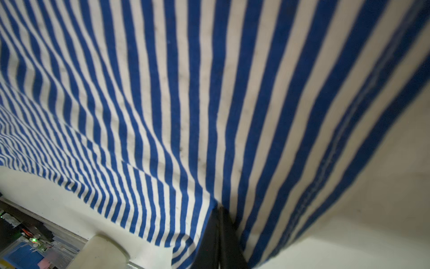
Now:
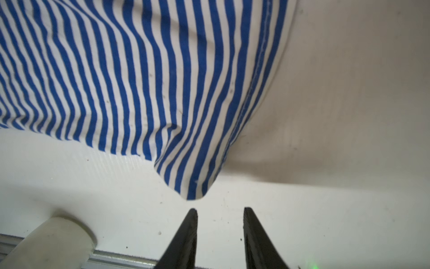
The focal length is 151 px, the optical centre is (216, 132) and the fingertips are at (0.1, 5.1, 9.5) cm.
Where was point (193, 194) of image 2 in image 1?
out of view
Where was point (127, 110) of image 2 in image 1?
[154, 215]
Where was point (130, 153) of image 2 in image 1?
[154, 244]
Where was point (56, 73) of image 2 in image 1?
[100, 175]
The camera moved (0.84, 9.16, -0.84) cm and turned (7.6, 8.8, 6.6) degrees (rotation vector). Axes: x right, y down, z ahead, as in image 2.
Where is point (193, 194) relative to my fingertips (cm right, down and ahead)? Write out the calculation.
In image 1: out of view, so can't triangulate
Depth by eye ≈ 8.8 cm
Right of the camera ≈ -1.3 cm
Down from the camera ≈ 3.4 cm
Offset = (right, down, depth) - fingertips = (-1.3, 3.4, 8.8) - (0.1, 5.1, 9.5) = (-1.4, -1.7, -0.7) cm
Would closing now pinch that exact spot? maybe
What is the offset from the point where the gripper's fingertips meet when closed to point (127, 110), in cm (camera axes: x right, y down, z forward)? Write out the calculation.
In image 1: (154, 215)
Lens distortion: small
Corrected for the turn = (154, 215) rotated by (-7.6, -8.8, -6.6) degrees = (130, 261)
Disparity in y = 261 - 110 = 151 px
Pixels from centre = 261 - 132 = 129 px
Depth = (focal length × move down - pixels from centre × move ahead) / disparity = (151 × 9.16 - 129 × (-0.84)) / 151 = (1383.16 - (-108.36)) / 151 = 1491.52 / 151 = 9.9 cm
Right of the camera = (x - centre x) × depth / focal length = (127 - 216) × 9.9 / 151 = -5.8 cm
Down from the camera = (y - centre y) × depth / focal length = (110 - 132) × 9.9 / 151 = -1.4 cm
Offset = (right, down, depth) - fingertips = (-5.8, -1.4, 9.9) - (0.1, 5.1, 9.5) = (-5.9, -6.5, 0.4) cm
Would closing now pinch that exact spot? no
